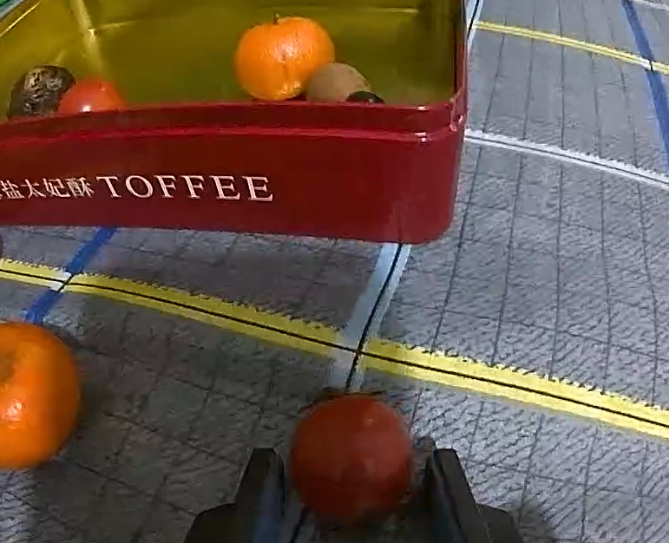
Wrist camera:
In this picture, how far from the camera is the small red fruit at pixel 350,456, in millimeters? 105 millimeters.
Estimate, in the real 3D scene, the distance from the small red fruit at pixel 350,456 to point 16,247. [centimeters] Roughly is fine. 16 centimeters.
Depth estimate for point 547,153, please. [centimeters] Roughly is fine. 20 centimeters.
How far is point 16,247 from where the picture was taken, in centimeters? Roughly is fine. 18 centimeters.
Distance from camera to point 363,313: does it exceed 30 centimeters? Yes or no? No.
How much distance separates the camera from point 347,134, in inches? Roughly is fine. 6 inches.
